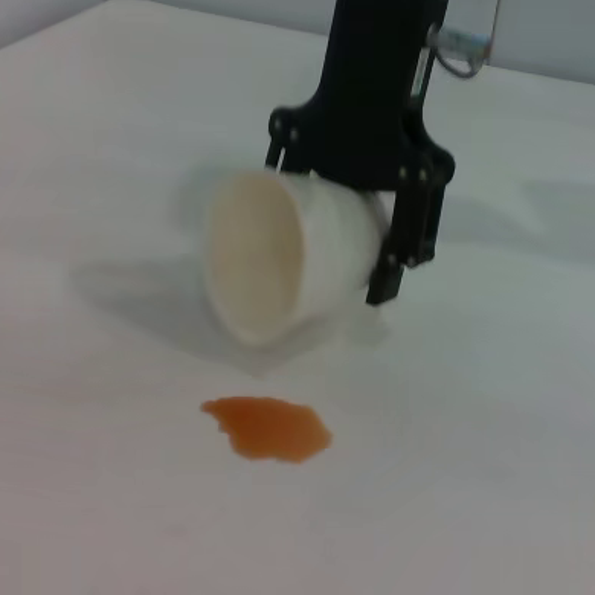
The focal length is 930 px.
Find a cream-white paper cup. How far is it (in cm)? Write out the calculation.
Location: (275, 252)
Endpoints: (203, 252), (373, 270)
Size in the image = sqrt((373 - 203)**2 + (270 - 252)**2) = 171 px
Real size ~ 7.9 cm
Distance from the camera = focal length * real size / size in the image = 930 * 7.9 / 171 = 43.0 cm
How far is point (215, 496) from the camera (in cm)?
34.5
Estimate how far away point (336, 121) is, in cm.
41.9
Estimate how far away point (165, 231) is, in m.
0.51
